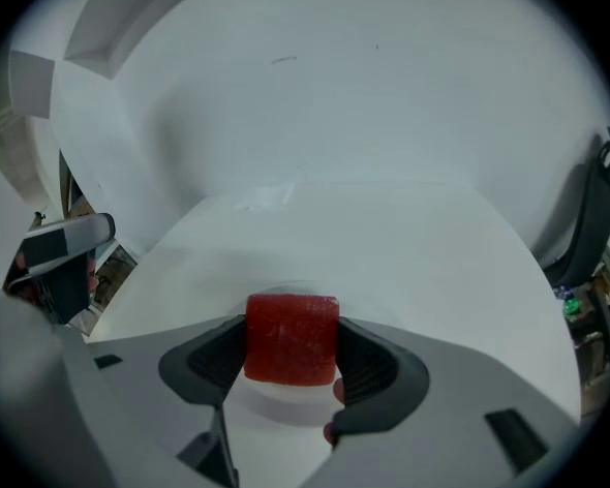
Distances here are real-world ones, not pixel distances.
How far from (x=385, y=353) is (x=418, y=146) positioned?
375 millimetres

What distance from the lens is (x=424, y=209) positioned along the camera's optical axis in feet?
0.809

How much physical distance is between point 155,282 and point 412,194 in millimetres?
545

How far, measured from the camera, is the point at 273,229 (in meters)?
0.275

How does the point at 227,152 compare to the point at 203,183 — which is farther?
the point at 203,183

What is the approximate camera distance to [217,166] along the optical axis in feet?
1.175

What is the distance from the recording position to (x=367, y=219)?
0.253 meters

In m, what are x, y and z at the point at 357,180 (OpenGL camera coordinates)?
(0.121, 0.146, -0.337)

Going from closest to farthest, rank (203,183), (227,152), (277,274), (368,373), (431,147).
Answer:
(368,373) < (277,274) < (431,147) < (227,152) < (203,183)

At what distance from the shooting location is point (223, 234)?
0.953 feet

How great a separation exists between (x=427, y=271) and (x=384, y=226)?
0.094 m

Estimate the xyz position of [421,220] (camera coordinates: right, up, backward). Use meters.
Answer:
(0.198, 0.038, -0.231)

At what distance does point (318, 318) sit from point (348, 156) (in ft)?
1.061

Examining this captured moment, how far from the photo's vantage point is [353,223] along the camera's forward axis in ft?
0.828

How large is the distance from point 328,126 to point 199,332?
14.20 inches

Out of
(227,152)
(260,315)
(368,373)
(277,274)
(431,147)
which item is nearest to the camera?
(368,373)

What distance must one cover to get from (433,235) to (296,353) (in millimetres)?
252

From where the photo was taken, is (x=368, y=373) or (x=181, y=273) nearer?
(x=368, y=373)

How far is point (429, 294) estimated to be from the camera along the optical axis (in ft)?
0.518

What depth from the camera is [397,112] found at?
21.9cm

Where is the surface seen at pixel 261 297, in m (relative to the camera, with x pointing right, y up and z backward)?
(-0.030, -0.037, -0.104)

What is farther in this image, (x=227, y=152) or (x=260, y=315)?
(x=227, y=152)

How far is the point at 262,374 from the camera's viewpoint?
0.313 feet
